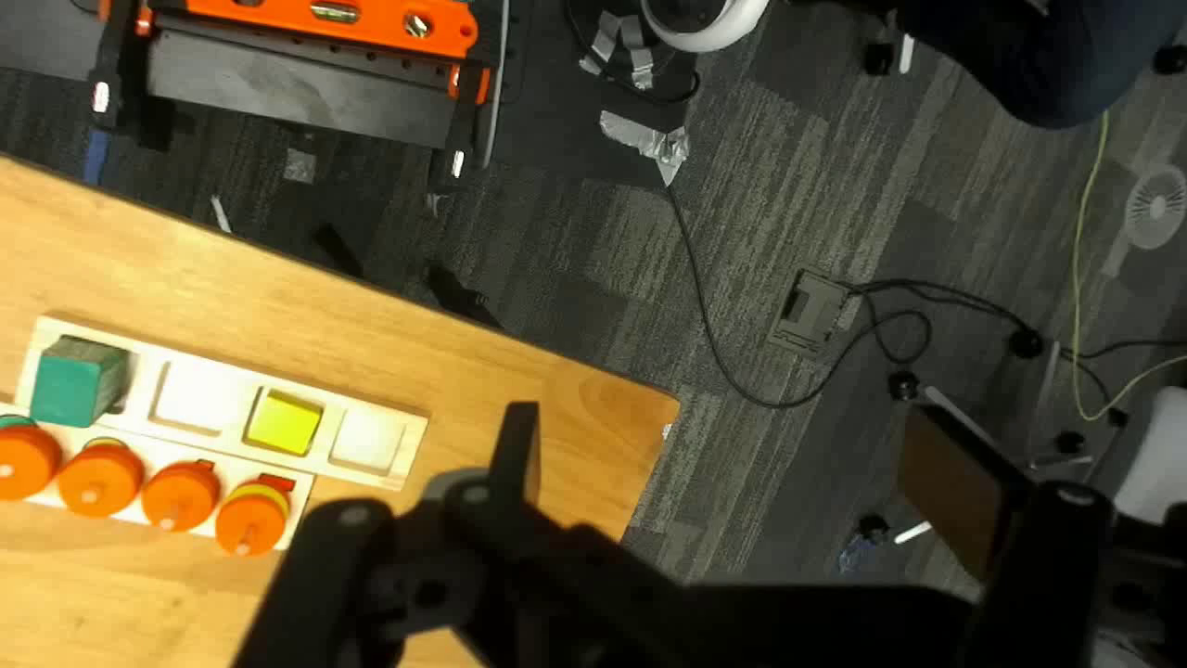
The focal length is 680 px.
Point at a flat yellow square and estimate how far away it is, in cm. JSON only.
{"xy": [285, 424], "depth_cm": 40.6}
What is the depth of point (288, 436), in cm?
40.9
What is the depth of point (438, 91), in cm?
52.2
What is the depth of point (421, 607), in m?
0.113
